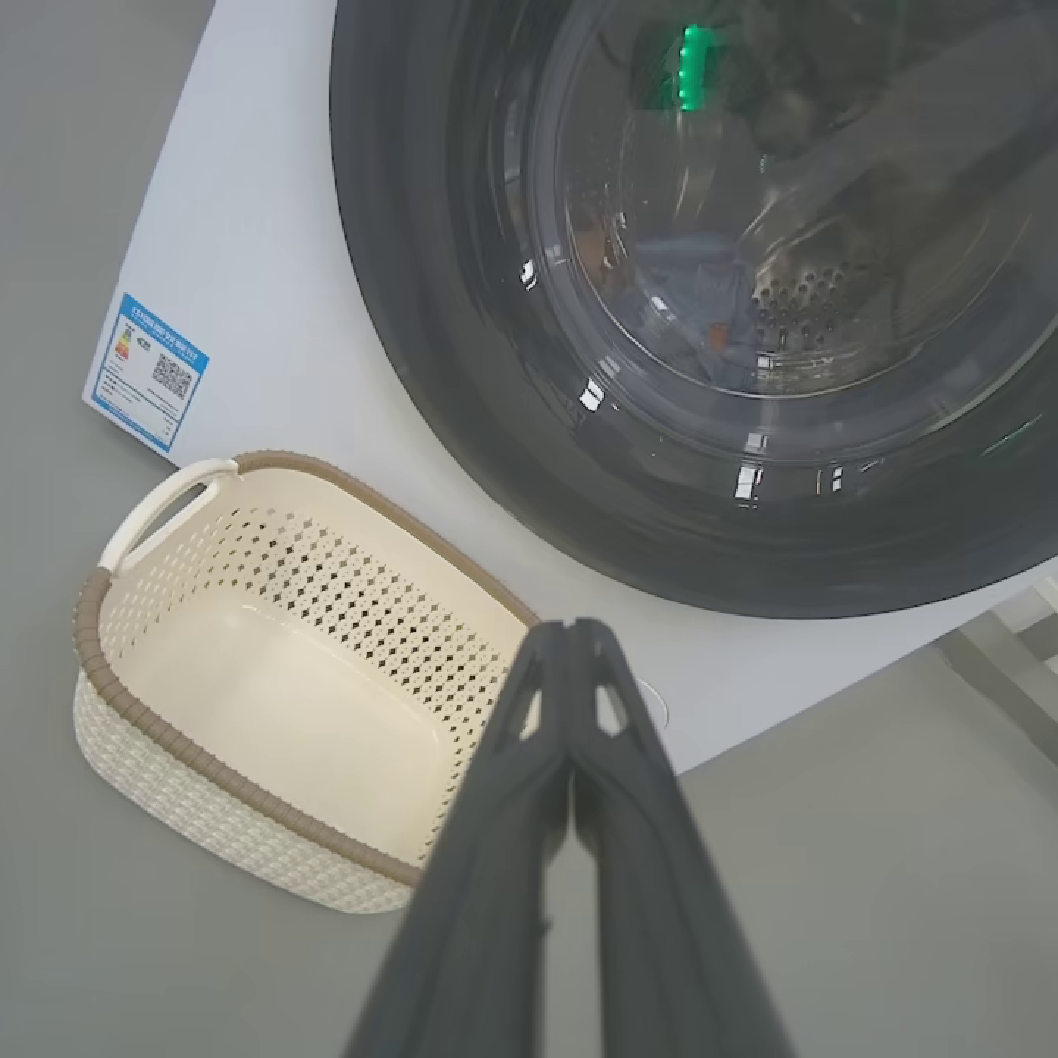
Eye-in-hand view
(1) which is deeper the washing machine at (854, 401) or the basket
1: the basket
2: the washing machine
Solution: 1
(2) What's the actual width across the blue label sticker at (155, 365)?
1: 2.8 in
2: 0.8 in
3: 1.5 in
Solution: 1
